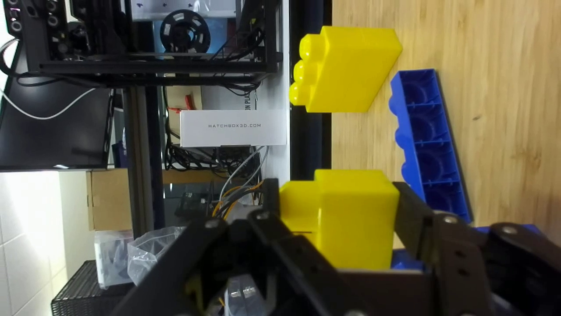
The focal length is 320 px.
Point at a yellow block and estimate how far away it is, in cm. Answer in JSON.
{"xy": [349, 55], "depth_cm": 32.4}
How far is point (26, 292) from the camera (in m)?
2.548
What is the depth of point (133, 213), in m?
1.176
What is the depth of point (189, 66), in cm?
66.6
